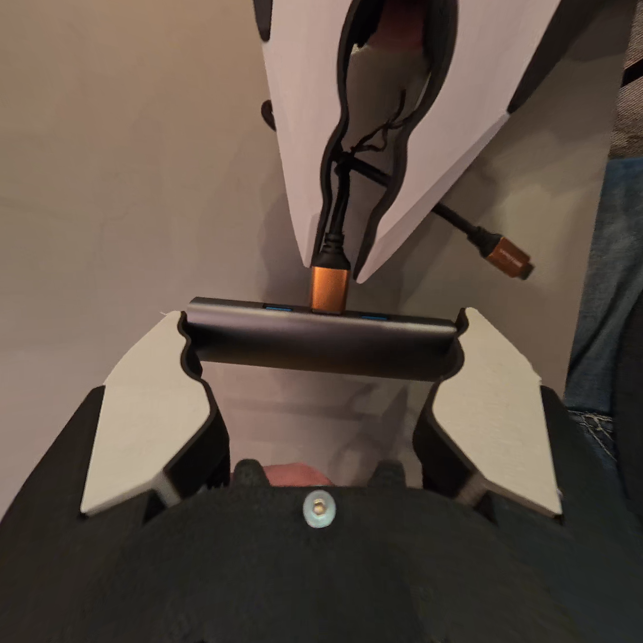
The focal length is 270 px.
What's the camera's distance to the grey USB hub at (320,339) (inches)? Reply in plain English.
From the viewpoint of this photo, the grey USB hub at (320,339) is 4.3 inches away.
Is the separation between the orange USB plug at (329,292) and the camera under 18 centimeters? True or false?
true
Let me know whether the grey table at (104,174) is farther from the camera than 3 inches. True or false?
true
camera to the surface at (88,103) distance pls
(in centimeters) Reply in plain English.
The distance from the camera to the surface at (88,103) is 16.2 centimeters.
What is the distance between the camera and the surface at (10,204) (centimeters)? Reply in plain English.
The camera is separated from the surface at (10,204) by 16.7 centimeters.
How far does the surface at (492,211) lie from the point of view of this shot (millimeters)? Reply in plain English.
The estimated depth of the surface at (492,211) from the camera is 180 millimeters.
